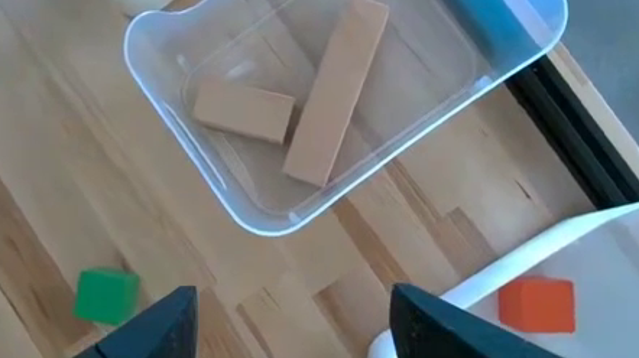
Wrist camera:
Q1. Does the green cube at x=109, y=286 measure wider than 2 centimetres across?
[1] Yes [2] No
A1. 1

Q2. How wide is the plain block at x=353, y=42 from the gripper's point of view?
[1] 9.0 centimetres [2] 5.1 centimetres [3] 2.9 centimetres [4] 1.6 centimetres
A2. 3

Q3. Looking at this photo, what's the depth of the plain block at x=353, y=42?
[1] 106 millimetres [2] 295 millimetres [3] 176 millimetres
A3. 2

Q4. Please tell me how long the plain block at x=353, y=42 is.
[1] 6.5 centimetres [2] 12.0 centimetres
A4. 2

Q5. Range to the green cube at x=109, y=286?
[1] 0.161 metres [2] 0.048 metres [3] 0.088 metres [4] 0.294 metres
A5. 4

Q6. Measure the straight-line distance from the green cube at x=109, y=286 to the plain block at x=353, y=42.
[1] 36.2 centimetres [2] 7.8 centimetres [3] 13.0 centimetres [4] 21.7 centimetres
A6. 4

